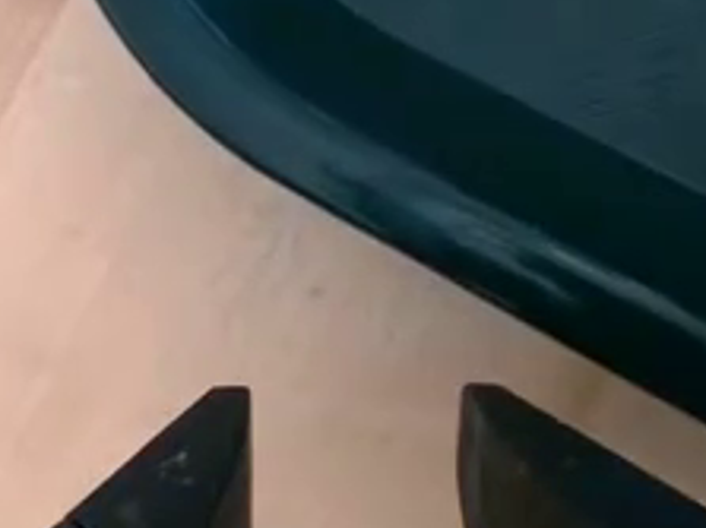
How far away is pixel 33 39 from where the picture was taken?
0.571ft

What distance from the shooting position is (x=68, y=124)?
6.77 inches

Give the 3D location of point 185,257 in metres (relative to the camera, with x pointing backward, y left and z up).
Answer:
(-0.167, 0.028, 0.001)

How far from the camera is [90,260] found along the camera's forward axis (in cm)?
17.0

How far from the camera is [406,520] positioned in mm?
158

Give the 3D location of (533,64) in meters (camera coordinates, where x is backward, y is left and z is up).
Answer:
(-0.145, -0.025, 0.028)

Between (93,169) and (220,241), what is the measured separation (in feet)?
0.09

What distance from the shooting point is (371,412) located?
0.523 ft

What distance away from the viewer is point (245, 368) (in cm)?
16.4

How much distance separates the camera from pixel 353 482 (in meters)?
0.16

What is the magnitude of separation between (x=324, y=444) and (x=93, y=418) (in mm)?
40

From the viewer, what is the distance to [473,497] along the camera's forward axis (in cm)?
10.1

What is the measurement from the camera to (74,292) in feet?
0.56

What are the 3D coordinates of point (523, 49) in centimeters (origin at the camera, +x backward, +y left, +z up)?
(-14.5, -2.3, 3.0)
